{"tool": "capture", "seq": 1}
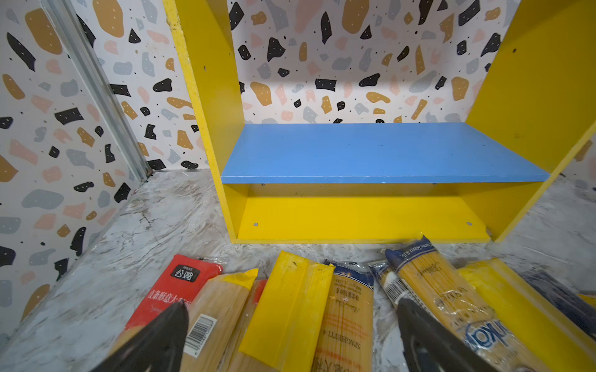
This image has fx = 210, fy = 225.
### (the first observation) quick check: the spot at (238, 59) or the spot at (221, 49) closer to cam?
the spot at (221, 49)

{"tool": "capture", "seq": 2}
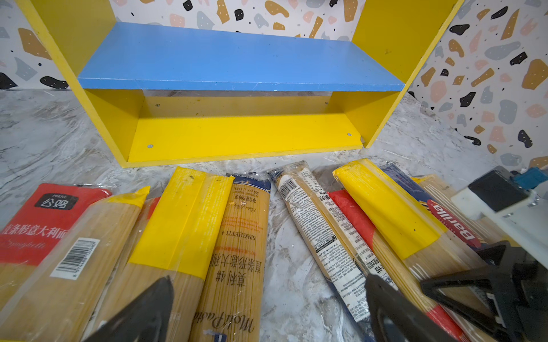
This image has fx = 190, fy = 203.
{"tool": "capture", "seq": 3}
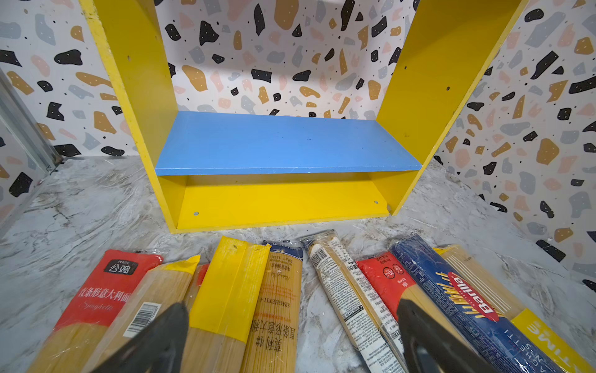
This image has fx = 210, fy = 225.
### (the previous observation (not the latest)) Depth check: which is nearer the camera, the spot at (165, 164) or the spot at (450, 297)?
the spot at (450, 297)

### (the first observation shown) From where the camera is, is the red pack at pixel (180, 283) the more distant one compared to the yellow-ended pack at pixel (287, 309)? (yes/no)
yes

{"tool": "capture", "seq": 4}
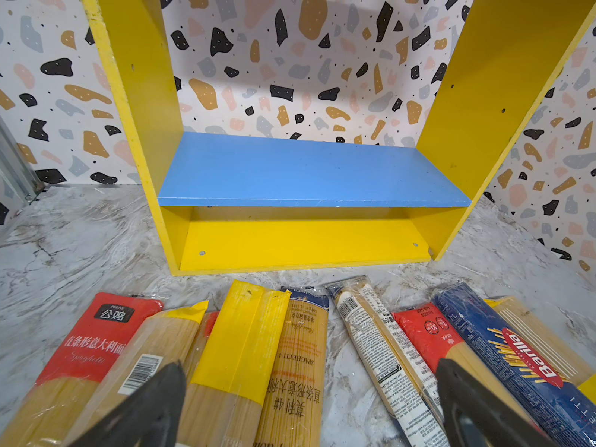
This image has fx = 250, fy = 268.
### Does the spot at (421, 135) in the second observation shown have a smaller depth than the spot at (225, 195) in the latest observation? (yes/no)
no

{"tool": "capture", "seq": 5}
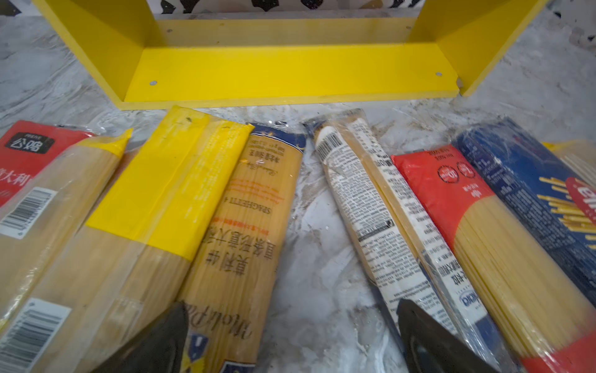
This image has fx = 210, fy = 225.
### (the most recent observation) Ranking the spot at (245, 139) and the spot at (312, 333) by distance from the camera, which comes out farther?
the spot at (245, 139)

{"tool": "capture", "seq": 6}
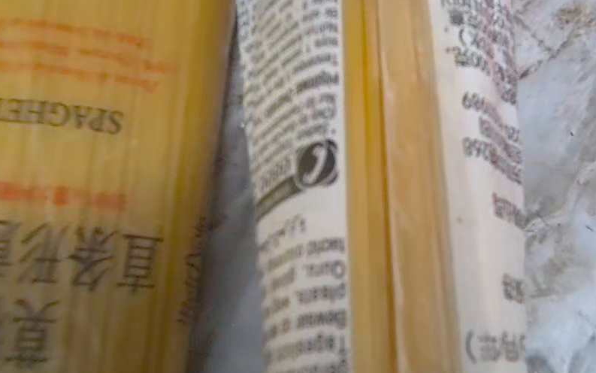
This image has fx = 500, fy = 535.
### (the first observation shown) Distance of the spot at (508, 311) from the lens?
about 0.260 m

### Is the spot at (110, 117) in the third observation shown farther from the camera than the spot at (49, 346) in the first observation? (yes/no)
yes

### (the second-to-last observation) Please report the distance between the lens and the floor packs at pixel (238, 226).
about 0.185 m

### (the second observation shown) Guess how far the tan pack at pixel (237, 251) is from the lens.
about 0.243 m

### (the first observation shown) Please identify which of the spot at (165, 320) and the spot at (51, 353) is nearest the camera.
the spot at (165, 320)

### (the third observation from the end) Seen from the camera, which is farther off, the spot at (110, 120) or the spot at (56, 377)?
the spot at (110, 120)

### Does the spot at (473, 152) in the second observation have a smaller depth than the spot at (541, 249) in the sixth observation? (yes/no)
no

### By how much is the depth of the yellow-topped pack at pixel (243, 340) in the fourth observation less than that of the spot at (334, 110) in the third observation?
0.352 m

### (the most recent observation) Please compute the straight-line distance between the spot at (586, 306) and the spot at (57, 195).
about 0.144 m

